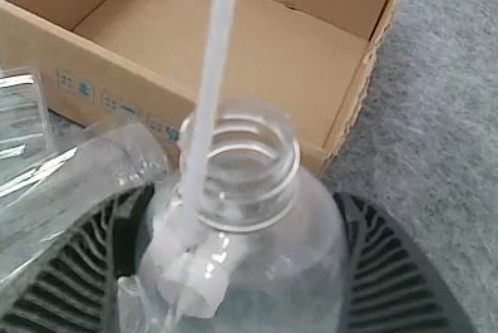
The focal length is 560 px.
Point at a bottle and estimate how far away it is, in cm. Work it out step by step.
Position in the image: (241, 284)
Edges: (141, 244), (345, 244)
Span in the image = 345 - 141 = 204 px
True span ~ 3.9 cm
Depth = focal length * true span / span in the image = 560 * 3.9 / 204 = 10.7 cm
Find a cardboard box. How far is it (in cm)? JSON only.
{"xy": [111, 23], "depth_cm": 32.8}
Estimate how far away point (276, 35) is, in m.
0.345
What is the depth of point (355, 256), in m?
0.102
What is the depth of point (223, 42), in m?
0.325
